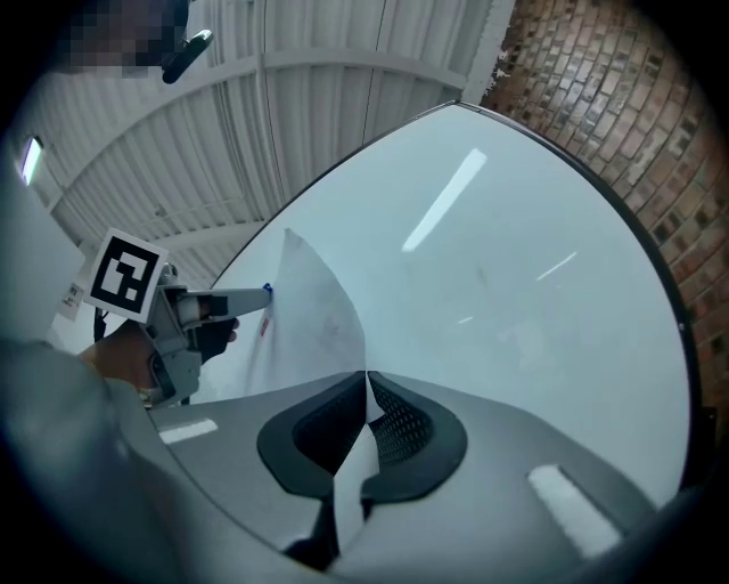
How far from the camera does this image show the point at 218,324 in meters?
0.193

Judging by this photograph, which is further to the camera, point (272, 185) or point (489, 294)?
point (272, 185)

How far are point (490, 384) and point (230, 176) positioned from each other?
1918mm

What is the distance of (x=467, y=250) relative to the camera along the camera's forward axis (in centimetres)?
15.2

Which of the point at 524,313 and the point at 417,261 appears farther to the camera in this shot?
the point at 417,261

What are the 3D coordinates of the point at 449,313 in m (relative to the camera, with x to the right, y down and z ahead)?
(0.075, 0.020, 0.144)

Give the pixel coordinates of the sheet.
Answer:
(309, 308)

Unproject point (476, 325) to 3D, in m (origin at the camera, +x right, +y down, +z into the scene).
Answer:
(0.094, 0.030, 0.129)

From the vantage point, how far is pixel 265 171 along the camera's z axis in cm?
116.2

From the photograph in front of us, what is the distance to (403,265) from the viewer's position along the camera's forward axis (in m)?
0.182

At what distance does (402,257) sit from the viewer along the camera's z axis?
186 millimetres

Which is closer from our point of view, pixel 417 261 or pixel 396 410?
pixel 396 410

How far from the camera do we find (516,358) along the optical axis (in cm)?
10.4

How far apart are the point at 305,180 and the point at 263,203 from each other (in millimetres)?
483

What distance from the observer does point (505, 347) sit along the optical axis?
11.1 cm

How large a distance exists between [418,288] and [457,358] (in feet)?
0.244

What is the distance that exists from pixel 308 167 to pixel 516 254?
1607mm

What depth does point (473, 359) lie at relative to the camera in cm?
12.2
